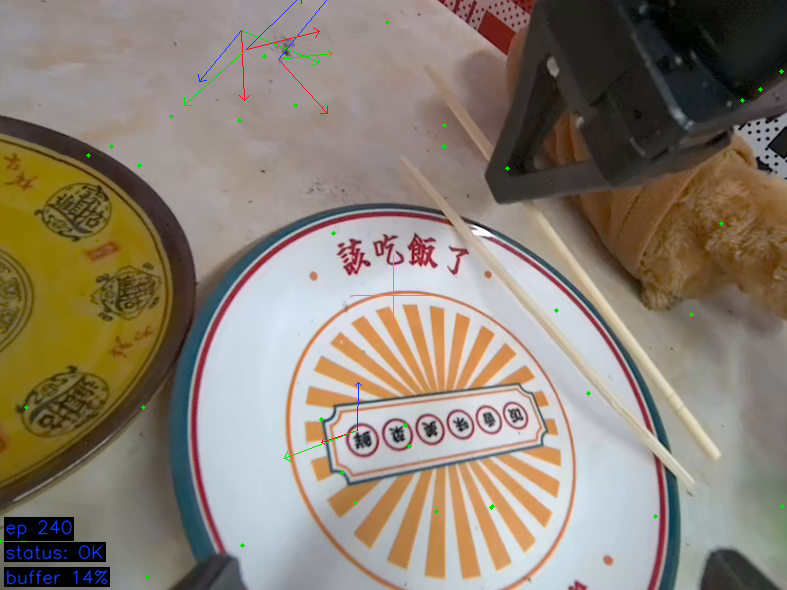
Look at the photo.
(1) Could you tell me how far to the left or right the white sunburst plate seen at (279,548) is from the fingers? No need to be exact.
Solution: Left: 6 centimeters
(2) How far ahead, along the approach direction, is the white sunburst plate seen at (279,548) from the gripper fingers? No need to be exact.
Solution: Roughly 5 centimeters
